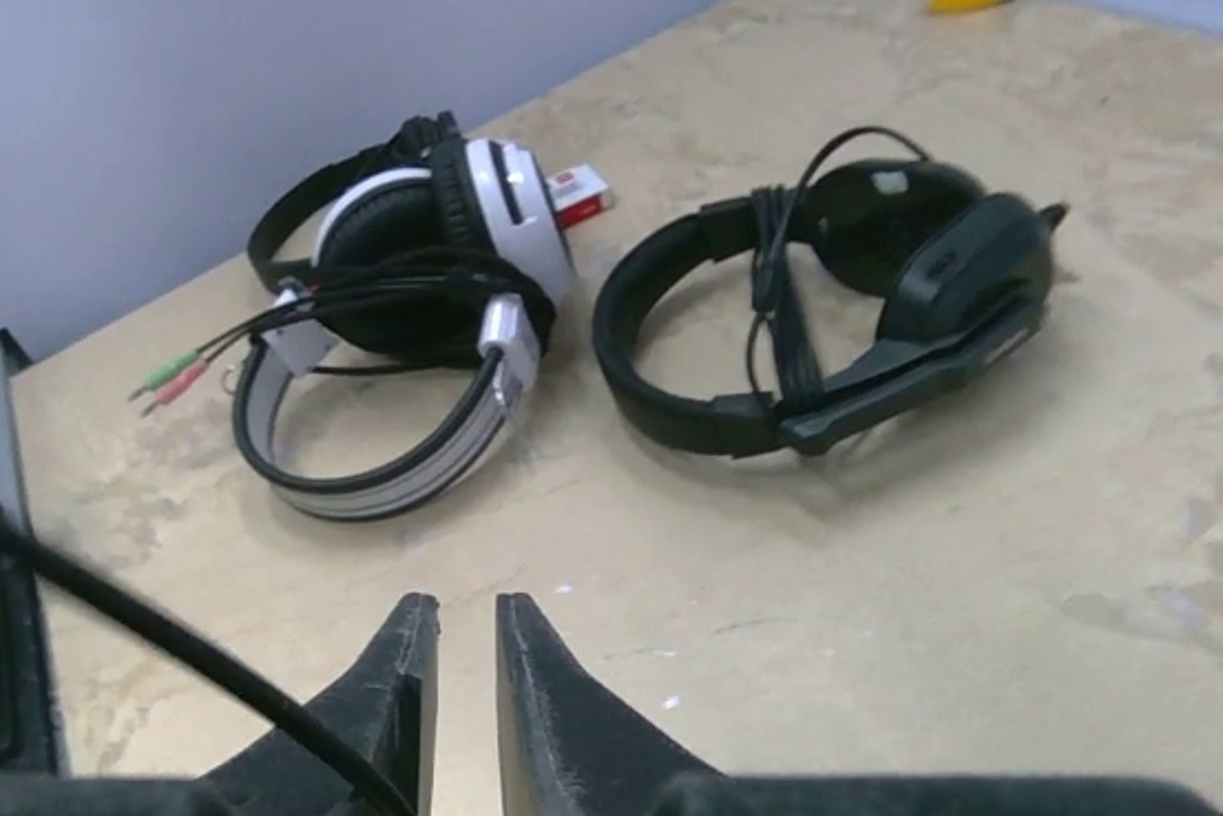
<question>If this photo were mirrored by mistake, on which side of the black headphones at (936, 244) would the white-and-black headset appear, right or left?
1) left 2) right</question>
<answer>2</answer>
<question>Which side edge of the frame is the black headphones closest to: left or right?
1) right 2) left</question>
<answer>1</answer>
